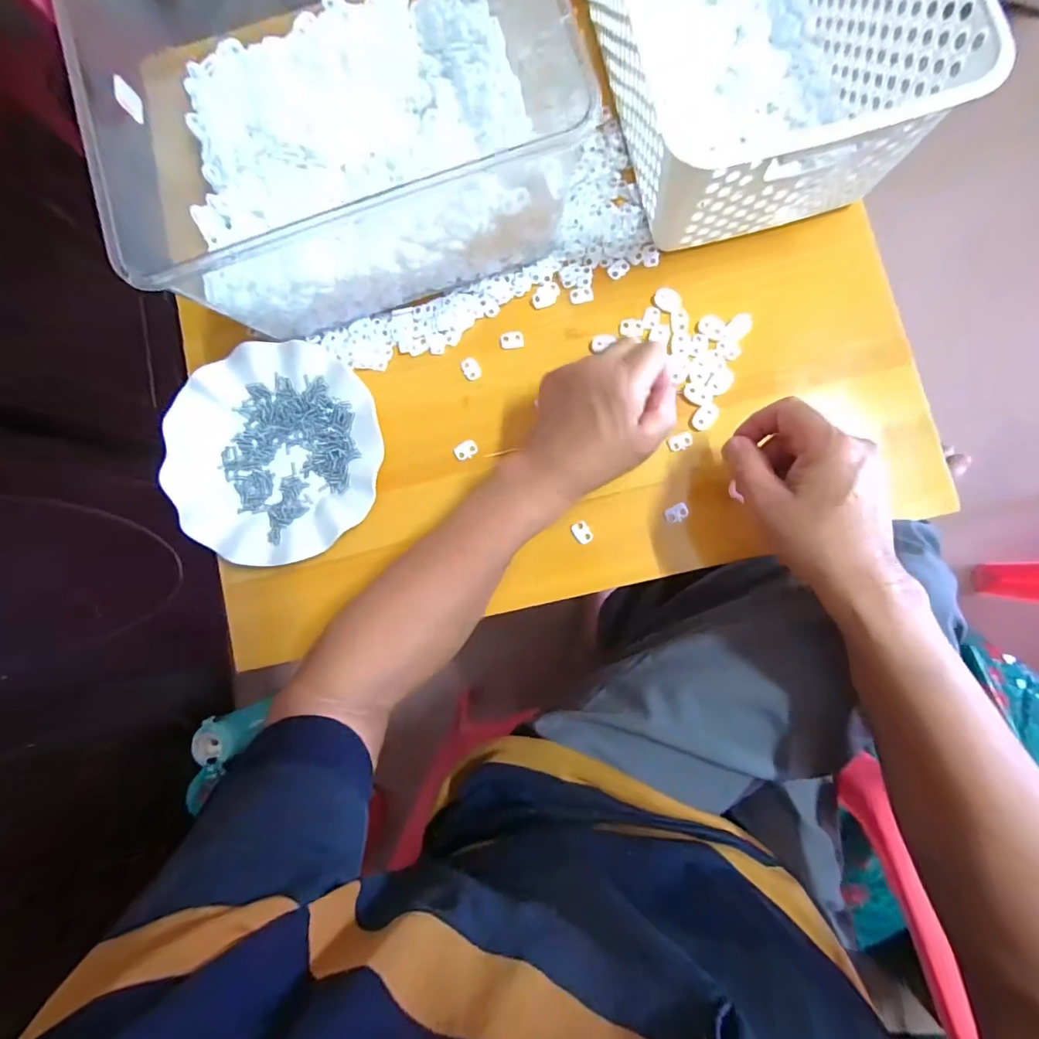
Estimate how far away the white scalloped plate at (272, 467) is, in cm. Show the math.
Edge pixels: (272, 342), (272, 567)
Real size ≈ 19.0 cm
Size in pixels = 567 - 342 = 225 px
Focal length ≈ 480 px
Distance from the camera = focal length × real size / size in pixels = 480 × 19.0 / 225 = 40.5 cm
